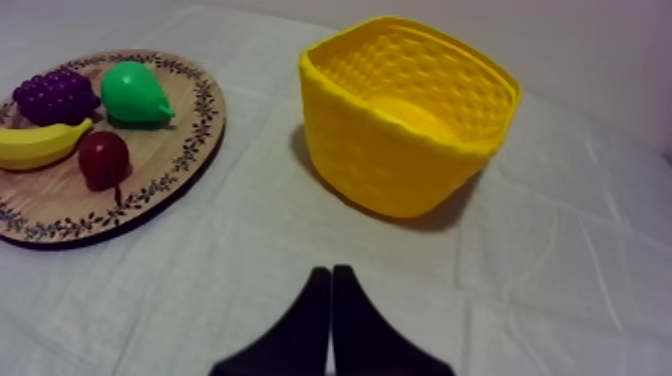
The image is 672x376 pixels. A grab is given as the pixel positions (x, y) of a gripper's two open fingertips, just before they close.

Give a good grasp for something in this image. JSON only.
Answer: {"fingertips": [[93, 110], [168, 89]]}

